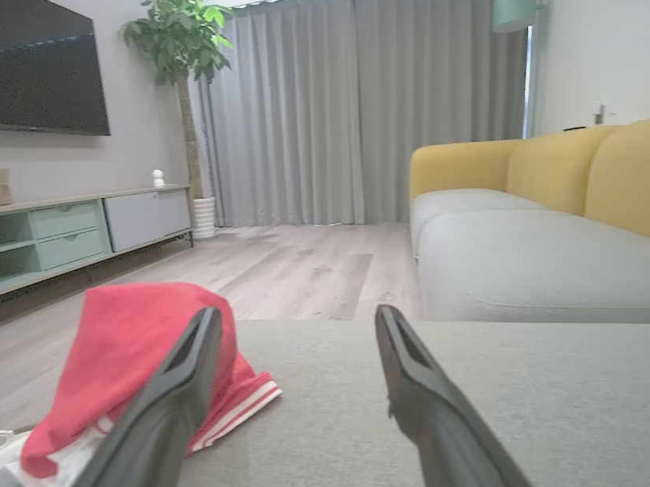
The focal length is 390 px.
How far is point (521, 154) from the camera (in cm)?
230.0
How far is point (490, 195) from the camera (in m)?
2.16
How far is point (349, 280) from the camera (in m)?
2.00
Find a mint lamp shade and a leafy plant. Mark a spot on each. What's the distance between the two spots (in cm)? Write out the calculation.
Mint lamp shade: at (515, 5), depth: about 262.6 cm
Leafy plant: at (177, 35), depth: about 283.4 cm
Difference across the image: about 241.4 cm
Depth difference = 283.4 - 262.6 = 20.8 cm
Distance = sqrt(difference across the image^2 + depth difference^2) = sqrt(241.4^2 + 20.8^2) = 242.3 cm
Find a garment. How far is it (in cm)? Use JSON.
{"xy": [135, 316], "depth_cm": 26.1}
